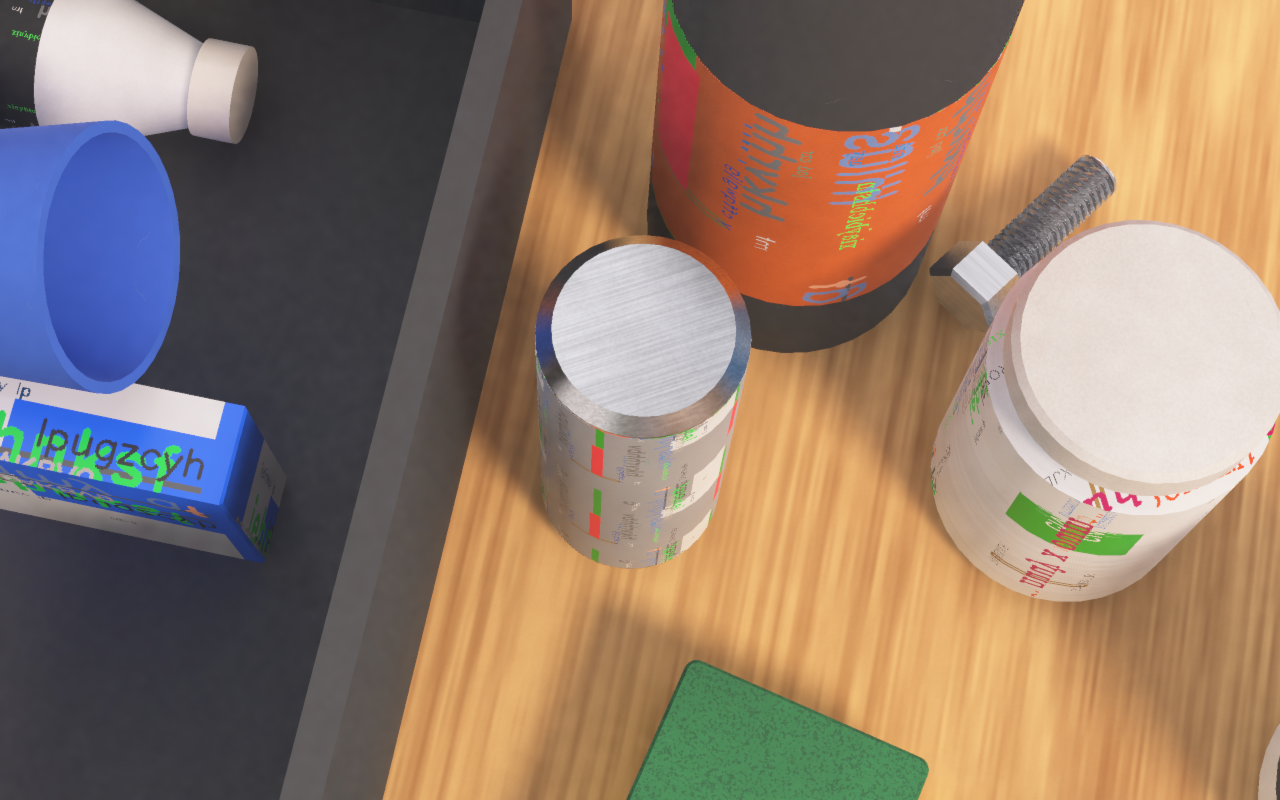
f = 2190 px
The range from the camera to the jar seen at x=1108, y=409 is 54.6 cm.
The distance of the spot at pixel x=697, y=275 from the bottle seen at x=120, y=70 is about 21.3 cm.
The image puts the can seen at x=637, y=396 at a depth of 52.8 cm.
The spot at pixel x=824, y=774 has a depth from the camera of 59.7 cm.
Seen from the camera, the bolt seen at x=1019, y=245 lies at a depth of 66.9 cm.
The spot at pixel x=952, y=213 lies at a distance from the bolt seen at x=1019, y=245 of about 3.2 cm.
The range from the camera to the spot at pixel x=952, y=213 is 69.3 cm.
The distance from the camera to the spot at pixel x=766, y=756 is 59.8 cm.
